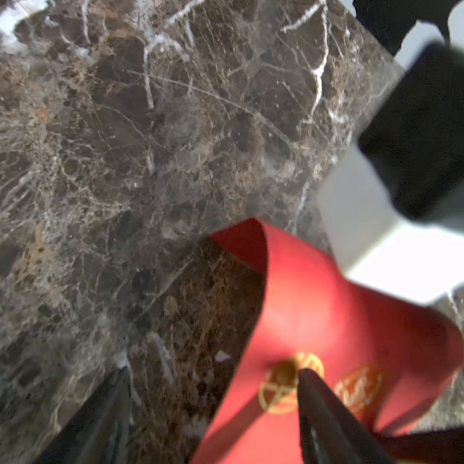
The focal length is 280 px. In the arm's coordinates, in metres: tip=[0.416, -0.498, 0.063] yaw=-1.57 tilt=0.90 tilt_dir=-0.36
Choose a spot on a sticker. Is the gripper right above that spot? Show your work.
Sticker: pixel (280, 381)
Spot straight below the gripper: (172, 368)
Gap right in the picture ≈ 0.025 m
Gap up in the picture ≈ -0.001 m
Picture right, in the arm's axes = (cos(yaw), sin(yaw)) = (cos(-1.57), sin(-1.57)) = (0.001, -1.000)
Picture up, in the arm's axes = (-sin(yaw), cos(yaw)) = (1.000, 0.001)
Move = gap right × picture right + gap up × picture up = 0.025 × (0.001, -1.000) + (-0.001) × (1.000, 0.001) = (-0.001, -0.025) m
Target = tip + move = (0.416, -0.498) + (-0.001, -0.025) = (0.415, -0.523) m
Distance to move = √((-0.001)² + (-0.025)²) = 0.025 m
Lined up (within 0.02 m)? 0.025 ≥ 0.02, so no
